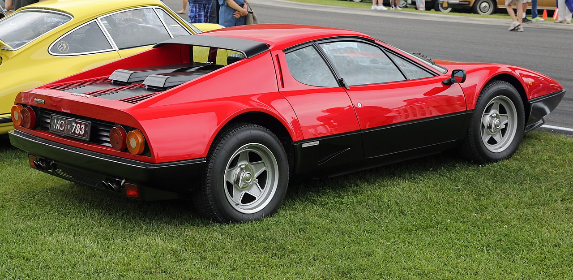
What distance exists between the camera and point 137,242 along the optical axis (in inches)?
152

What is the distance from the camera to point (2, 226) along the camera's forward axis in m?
4.09

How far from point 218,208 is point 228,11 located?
5534 millimetres

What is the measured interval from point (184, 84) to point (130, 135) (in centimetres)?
49

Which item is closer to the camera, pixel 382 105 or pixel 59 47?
pixel 382 105

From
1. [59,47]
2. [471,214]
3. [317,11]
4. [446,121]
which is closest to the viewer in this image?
[471,214]

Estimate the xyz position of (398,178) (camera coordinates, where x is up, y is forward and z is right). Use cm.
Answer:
(-31, 512, 92)

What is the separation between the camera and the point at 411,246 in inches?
151

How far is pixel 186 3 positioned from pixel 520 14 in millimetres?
8938

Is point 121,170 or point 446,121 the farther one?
point 446,121

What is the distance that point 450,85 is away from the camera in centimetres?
515

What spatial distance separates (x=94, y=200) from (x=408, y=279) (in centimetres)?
241

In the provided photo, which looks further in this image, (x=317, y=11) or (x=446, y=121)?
(x=317, y=11)

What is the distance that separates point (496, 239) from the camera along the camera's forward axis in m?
3.93

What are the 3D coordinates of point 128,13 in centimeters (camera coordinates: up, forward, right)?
(134, 661, -166)

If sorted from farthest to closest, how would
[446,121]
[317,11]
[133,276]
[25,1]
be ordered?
1. [317,11]
2. [25,1]
3. [446,121]
4. [133,276]

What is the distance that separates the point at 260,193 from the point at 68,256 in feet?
4.29

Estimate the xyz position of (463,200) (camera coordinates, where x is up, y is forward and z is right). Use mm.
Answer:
(-444, 4578, 1295)

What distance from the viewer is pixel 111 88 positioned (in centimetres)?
441

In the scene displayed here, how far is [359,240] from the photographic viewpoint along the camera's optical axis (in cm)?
392

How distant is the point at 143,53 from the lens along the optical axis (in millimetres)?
5184

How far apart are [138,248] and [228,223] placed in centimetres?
63

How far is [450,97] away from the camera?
5.11 m
